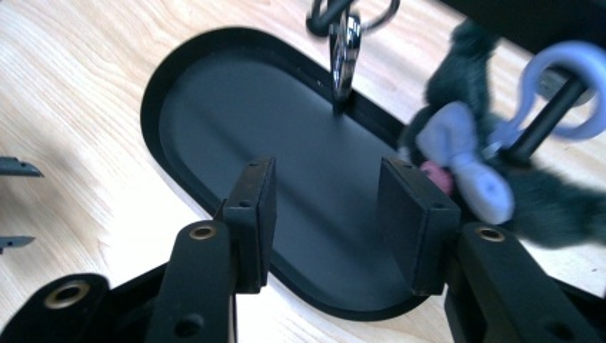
From where this photo was taken, how far away is the spot at (153, 87) in cm?

28.5 centimeters

Which lies at the greater depth: the tray at (153, 92) or the dark furry charm at (458, 86)?

The tray

From this vantage point, how far off is the clasp at (343, 49) in cm?

18.8 centimeters

Say whether the spot at (169, 109) sits closer to the lens than the spot at (440, 299) does.

Nope

Find the real distance, not the image one, between the clasp at (343, 49) and the spot at (408, 32). Answer in cm.

14.8 centimeters

